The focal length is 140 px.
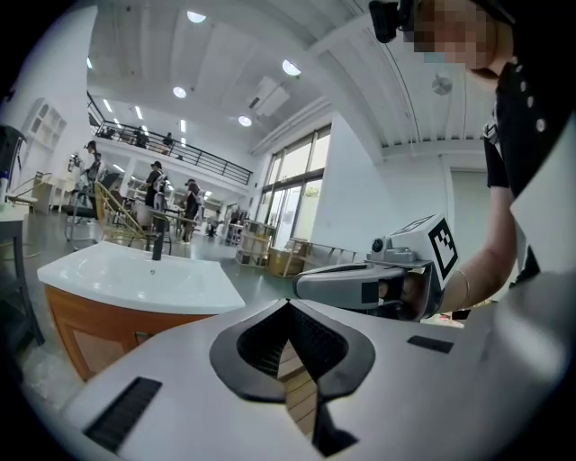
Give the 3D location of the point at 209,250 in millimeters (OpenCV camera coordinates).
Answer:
(-1794, 423, 2899)

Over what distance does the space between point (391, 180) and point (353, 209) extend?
0.819 metres

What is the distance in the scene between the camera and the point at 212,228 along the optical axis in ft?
17.543

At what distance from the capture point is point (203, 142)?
15.418ft

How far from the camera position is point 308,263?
256.9 cm

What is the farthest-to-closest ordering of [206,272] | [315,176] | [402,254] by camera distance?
[315,176], [206,272], [402,254]

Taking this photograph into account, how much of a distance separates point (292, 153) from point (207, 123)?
3.972m

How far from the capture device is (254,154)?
5.987 meters

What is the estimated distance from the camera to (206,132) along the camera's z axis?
15.173 ft

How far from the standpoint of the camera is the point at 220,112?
158.85 inches

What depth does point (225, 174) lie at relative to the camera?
5.384 metres

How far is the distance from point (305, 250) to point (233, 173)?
5.021 metres

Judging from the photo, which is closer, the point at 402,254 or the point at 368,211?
the point at 402,254

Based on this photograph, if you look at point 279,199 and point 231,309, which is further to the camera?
point 279,199

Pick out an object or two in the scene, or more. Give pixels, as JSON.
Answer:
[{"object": "sink", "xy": [135, 275]}]

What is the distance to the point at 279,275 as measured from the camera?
238.3cm

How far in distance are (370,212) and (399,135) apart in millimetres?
1360

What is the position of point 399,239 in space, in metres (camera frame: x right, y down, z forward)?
(0.133, 0.008, 0.135)
